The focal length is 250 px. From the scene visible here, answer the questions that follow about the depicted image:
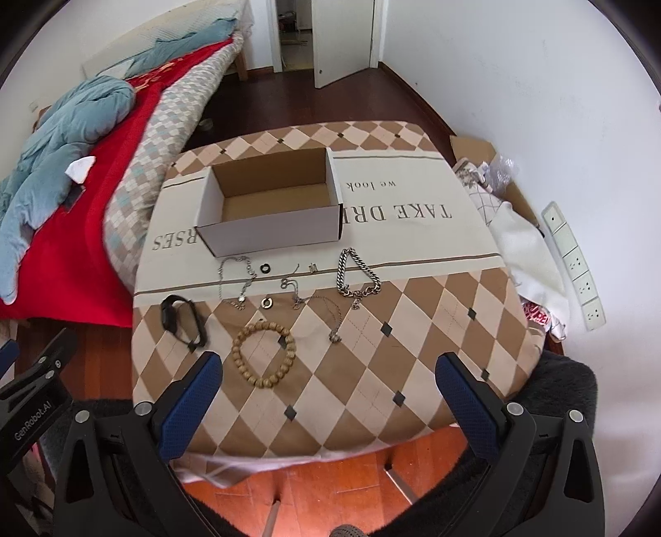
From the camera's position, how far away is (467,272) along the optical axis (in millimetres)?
326

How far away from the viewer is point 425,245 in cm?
34.3

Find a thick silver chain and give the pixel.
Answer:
(357, 279)

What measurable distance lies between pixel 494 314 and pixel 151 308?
48.5 cm

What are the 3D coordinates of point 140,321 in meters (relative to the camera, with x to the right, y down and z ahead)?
(-0.272, 0.059, 0.293)

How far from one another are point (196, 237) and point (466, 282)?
0.403m

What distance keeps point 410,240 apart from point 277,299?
200 millimetres

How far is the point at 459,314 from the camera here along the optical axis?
30.0cm

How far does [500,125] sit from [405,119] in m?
0.673

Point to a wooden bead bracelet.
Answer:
(264, 355)

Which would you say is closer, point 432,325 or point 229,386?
point 229,386

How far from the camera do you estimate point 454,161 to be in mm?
1112

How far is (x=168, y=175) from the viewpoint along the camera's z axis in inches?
16.68

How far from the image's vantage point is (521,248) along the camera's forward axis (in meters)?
0.630

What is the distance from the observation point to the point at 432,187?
39.5cm

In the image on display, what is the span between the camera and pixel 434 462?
0.567 m

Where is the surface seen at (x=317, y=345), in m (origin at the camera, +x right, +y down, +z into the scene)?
(-0.012, 0.074, 0.286)

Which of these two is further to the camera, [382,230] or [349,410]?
[382,230]

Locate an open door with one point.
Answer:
(342, 37)

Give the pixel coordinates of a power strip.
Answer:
[574,264]

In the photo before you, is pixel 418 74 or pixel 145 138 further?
pixel 418 74

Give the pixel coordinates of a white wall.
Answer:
[537,103]

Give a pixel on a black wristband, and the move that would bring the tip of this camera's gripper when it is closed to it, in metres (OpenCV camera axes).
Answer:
[181, 320], offset (-0.196, 0.016, 0.167)
